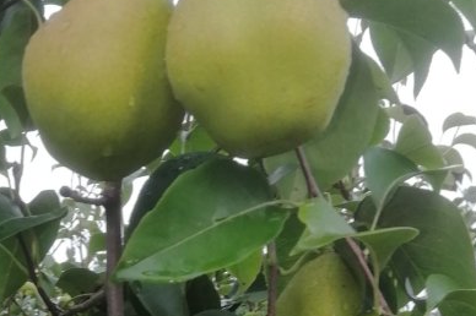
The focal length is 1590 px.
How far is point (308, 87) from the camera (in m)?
0.620
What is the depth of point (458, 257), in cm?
74.4
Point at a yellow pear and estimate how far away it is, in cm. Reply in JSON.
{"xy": [258, 47], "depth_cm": 61.1}
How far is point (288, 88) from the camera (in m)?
0.616
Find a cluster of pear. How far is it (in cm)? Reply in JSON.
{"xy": [189, 60], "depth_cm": 62.2}
